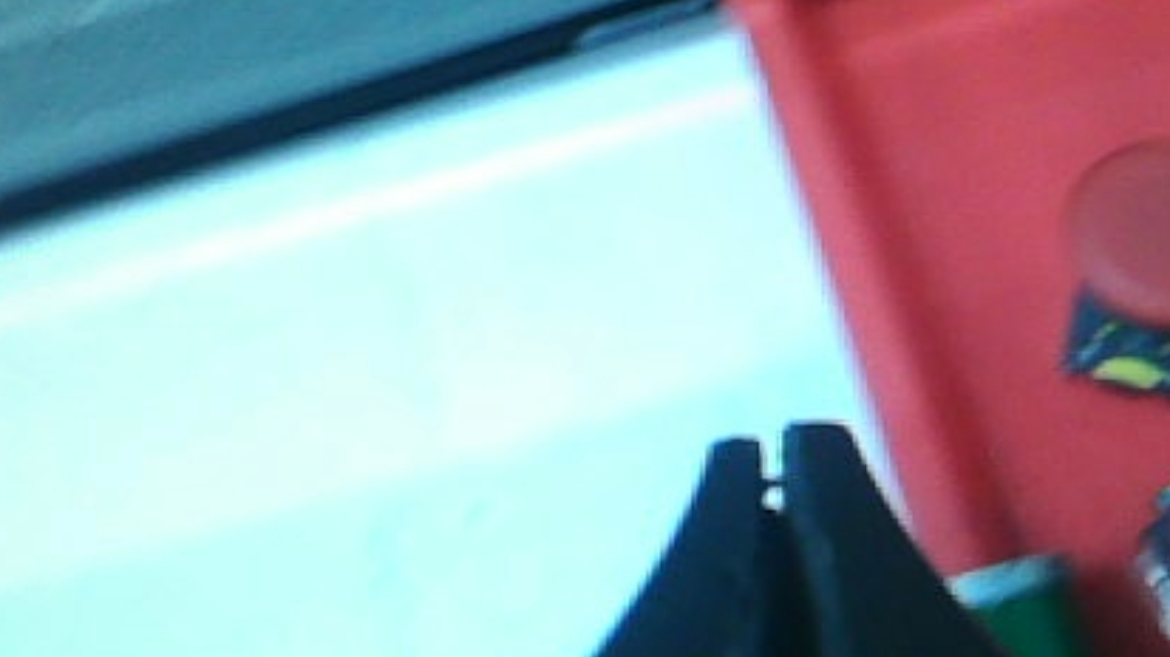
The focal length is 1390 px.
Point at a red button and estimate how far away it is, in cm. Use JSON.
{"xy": [1168, 227], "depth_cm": 26.8}
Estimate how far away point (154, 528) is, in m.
0.358
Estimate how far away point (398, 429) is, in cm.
35.8
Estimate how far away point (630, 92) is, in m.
0.385
